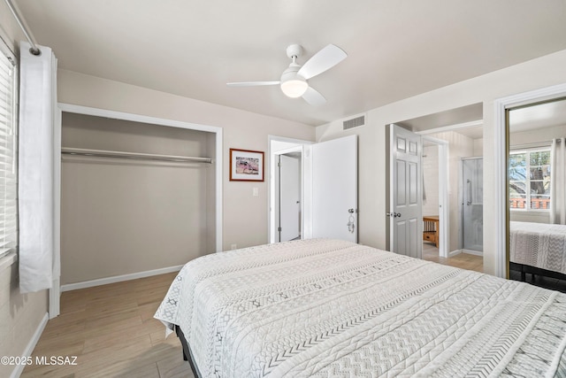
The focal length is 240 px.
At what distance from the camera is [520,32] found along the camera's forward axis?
178 cm

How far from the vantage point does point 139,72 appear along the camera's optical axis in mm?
2436

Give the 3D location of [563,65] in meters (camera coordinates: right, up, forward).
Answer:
(2.31, 1.01, 2.01)

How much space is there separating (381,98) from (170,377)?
135 inches

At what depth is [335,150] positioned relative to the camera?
375 cm

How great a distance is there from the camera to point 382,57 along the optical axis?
2119mm

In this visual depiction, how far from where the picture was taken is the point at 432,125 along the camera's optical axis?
10.8ft

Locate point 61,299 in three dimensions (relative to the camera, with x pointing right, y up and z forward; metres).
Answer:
(-2.46, -1.23, 2.72)

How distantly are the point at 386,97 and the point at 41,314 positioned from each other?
13.7ft

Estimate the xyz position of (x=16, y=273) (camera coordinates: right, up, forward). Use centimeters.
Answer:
(-177, -56, 162)

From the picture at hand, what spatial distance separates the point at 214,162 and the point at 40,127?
6.86 ft

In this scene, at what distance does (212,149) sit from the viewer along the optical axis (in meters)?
3.72

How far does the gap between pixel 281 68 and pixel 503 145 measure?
222 cm

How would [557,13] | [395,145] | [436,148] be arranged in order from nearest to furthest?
[557,13]
[395,145]
[436,148]

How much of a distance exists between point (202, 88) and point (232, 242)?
2.00 m

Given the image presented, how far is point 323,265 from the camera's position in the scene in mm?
1702

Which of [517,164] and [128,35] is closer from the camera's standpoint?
[128,35]

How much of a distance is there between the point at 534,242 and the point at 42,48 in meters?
4.37

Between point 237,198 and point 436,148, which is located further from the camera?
point 436,148

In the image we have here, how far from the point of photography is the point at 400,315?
105cm

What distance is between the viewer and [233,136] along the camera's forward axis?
3463 mm

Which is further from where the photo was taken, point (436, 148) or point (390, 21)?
point (436, 148)

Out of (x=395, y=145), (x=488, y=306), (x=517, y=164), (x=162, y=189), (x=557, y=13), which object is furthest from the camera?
(x=162, y=189)
